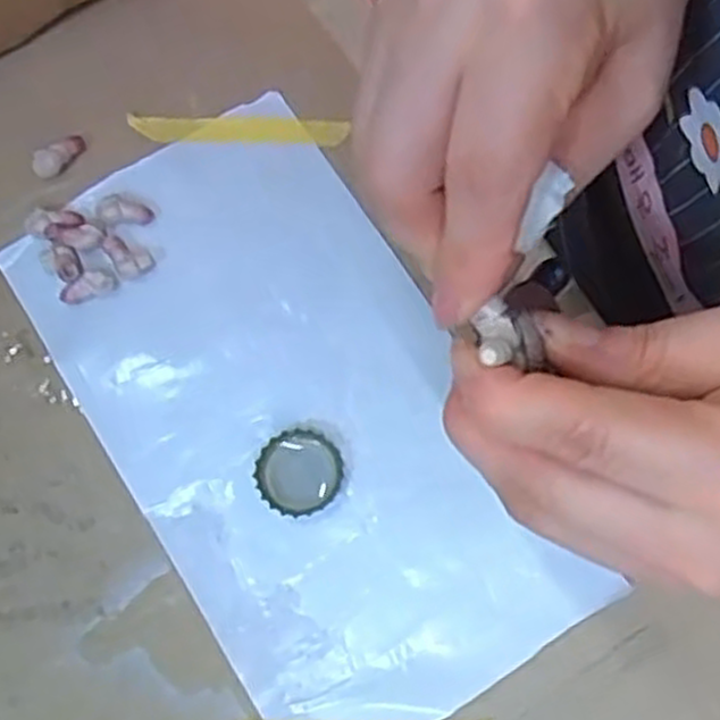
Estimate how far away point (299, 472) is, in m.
0.291
